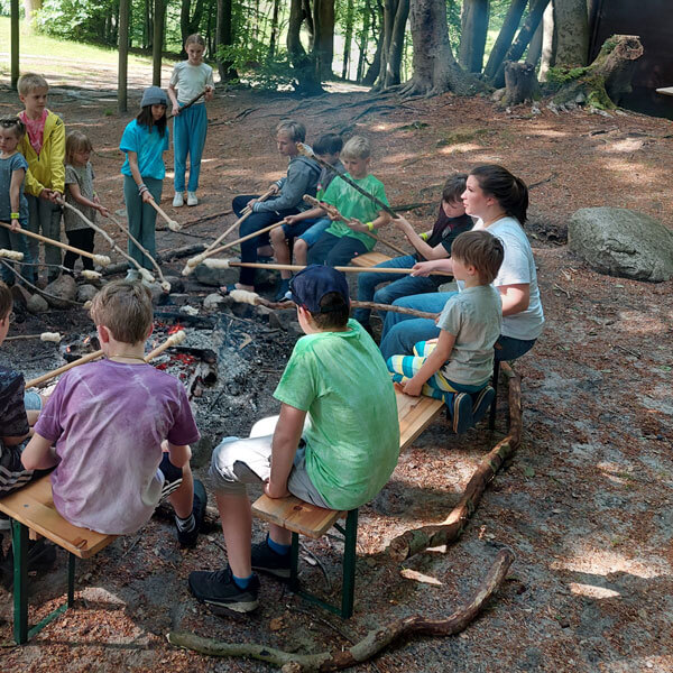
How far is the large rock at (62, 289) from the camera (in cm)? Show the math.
Opposite edges: (61, 273), (61, 309)
Physical size: about 29.9 cm
Size in pixels = 309 - 273 = 36 px
Focal length: about 770 px
Distance = focal length * physical size / size in pixels = 770 * 29.9 / 36 = 639.5 cm
